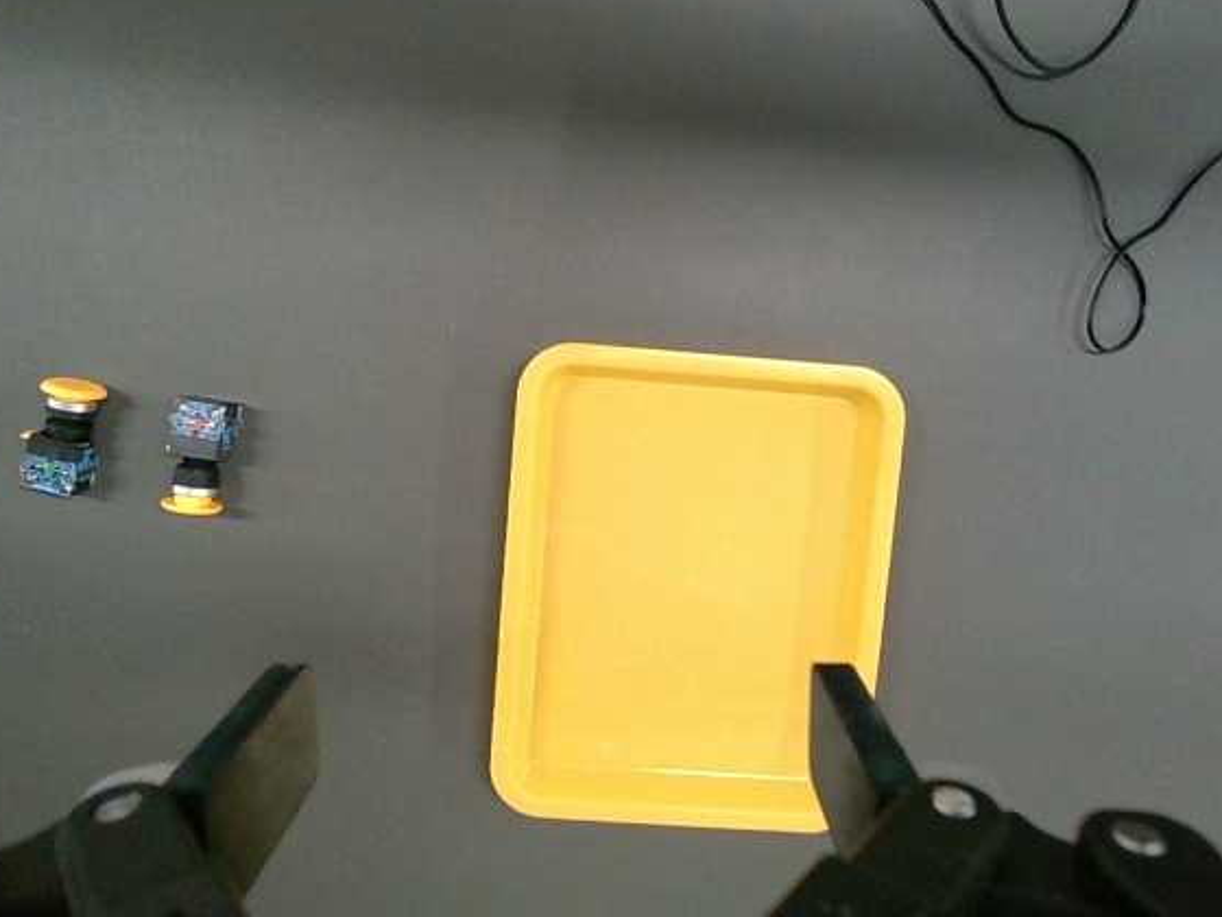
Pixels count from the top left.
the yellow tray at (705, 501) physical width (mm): 265
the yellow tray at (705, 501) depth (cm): 61
